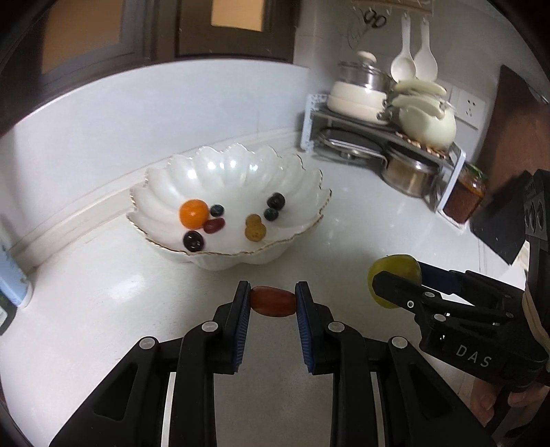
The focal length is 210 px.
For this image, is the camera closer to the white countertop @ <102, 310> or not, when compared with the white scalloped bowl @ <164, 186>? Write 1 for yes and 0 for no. 1
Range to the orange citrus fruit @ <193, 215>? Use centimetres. roughly 27.5 centimetres
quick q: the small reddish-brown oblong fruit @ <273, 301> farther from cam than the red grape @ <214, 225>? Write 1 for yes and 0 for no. 0
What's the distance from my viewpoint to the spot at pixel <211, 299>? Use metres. roughly 0.224 metres
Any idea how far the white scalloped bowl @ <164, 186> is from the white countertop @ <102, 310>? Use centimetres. roughly 21.9 centimetres
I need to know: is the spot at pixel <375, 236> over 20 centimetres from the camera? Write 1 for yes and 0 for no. 1
